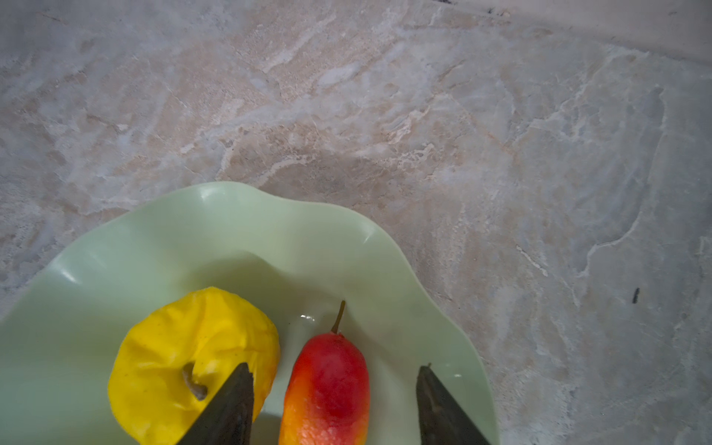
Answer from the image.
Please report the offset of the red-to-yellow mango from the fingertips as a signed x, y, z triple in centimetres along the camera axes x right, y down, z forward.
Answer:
(-0.8, 1.5, 2.2)
